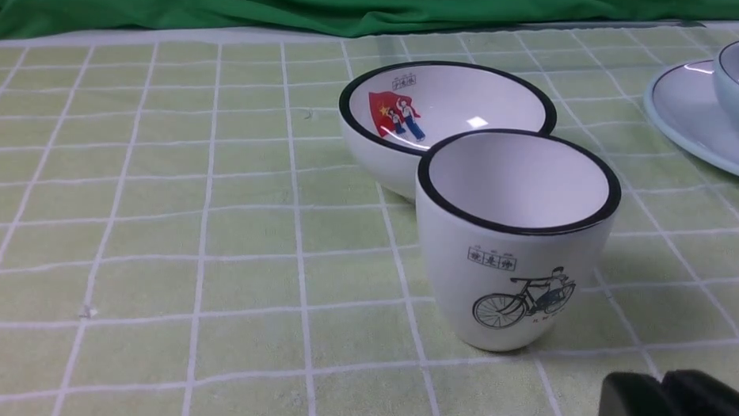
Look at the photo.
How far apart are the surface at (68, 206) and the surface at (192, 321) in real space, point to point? 12.0 cm
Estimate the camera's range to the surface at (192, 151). 43.5 cm
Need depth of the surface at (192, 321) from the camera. 31.5 cm
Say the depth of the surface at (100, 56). 54.8 cm
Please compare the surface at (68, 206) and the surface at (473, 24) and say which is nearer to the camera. the surface at (68, 206)
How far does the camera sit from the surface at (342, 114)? 36.8 cm
